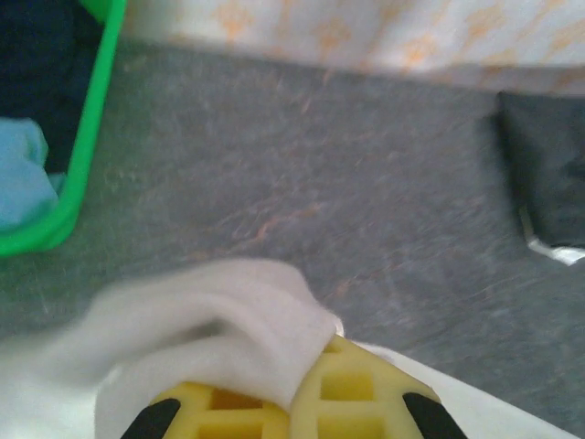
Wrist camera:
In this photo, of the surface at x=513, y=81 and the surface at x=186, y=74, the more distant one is the surface at x=513, y=81.
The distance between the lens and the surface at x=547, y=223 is 45cm.
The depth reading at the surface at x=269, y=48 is 54cm.
